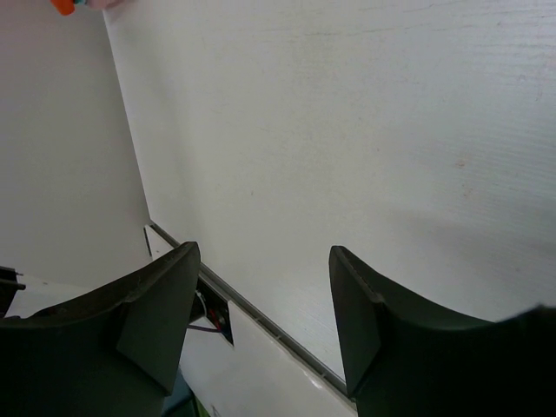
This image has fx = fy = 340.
- Between the point at (252, 179) and the point at (447, 161), which is further from where the shot was taken?
Options: the point at (447, 161) | the point at (252, 179)
- the point at (252, 179)
- Quick one: the point at (62, 274) nearer the lens than the point at (380, 141)?
Options: No | Yes
- No
- Please tell me the depth of the point at (427, 248) as seen from the camera.
Options: 0.269 m | 0.807 m | 0.466 m
- 0.269 m
- What's the depth of the point at (453, 288) in this frame?
Options: 0.262 m | 0.569 m
- 0.262 m
- Give me the depth of the point at (462, 220).
Options: 0.240 m | 0.115 m | 1.036 m | 0.498 m
- 0.240 m
- In the actual world, the point at (62, 274) is how far from the point at (453, 288)?
Options: 1.776 m | 0.889 m | 3.549 m
- 0.889 m
- How much is the distance from the point at (462, 220) to the point at (447, 161)?
Options: 0.043 m | 0.089 m
- 0.043 m
- The point at (380, 141) and the point at (427, 248): distance?
Options: 0.093 m | 0.156 m | 0.055 m | 0.033 m
- 0.093 m
